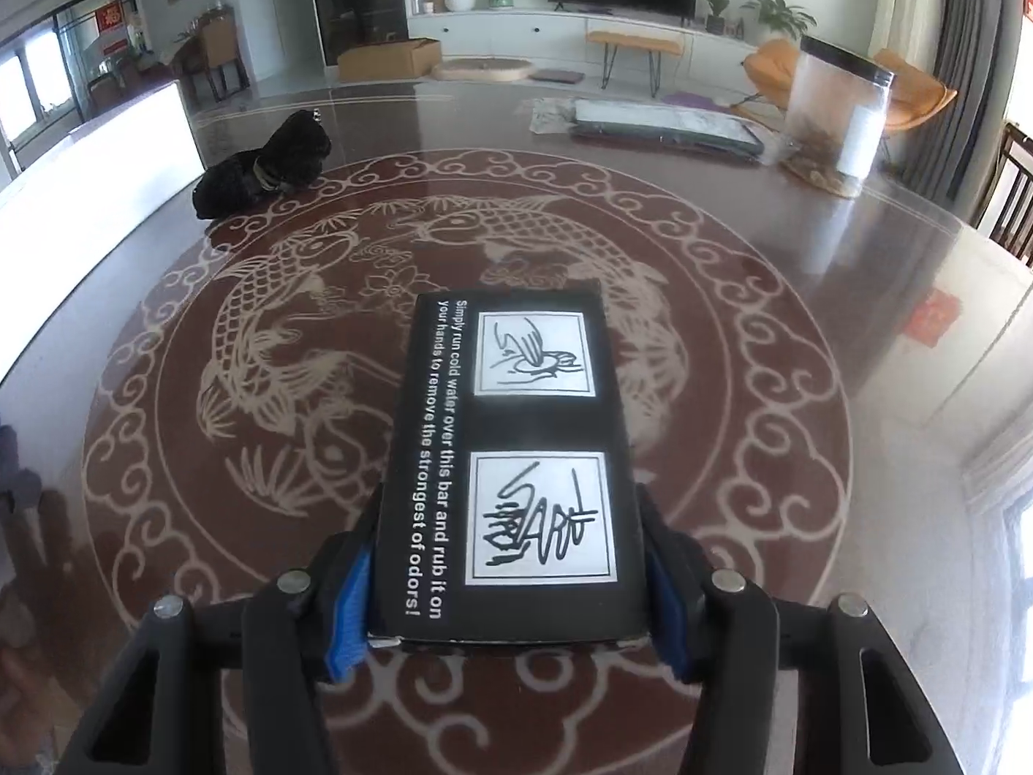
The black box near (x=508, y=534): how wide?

5.4 centimeters or so.

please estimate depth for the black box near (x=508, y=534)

Looks like 8.7 centimeters.

